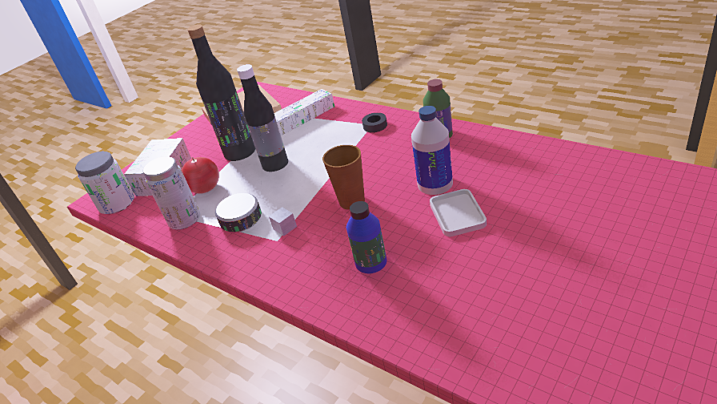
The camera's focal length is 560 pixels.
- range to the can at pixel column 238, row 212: 106.2 cm.
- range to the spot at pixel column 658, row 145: 253.5 cm.
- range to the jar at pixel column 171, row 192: 105.0 cm.
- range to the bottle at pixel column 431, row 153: 100.0 cm.
